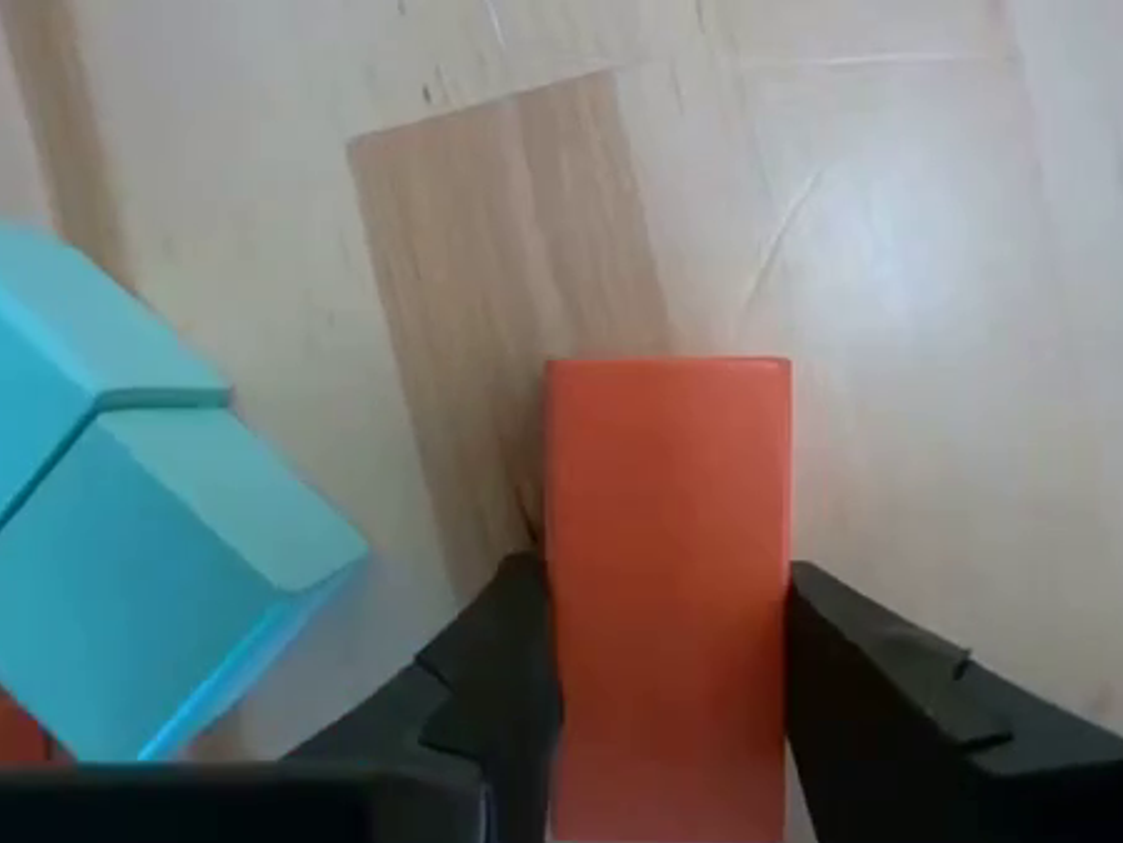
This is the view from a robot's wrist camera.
The estimated width of the orange block at 669,426 is 26mm.
In real life, the orange block at 669,426 is about 55mm long.
The scene depth at the orange block at 669,426 is 91mm.
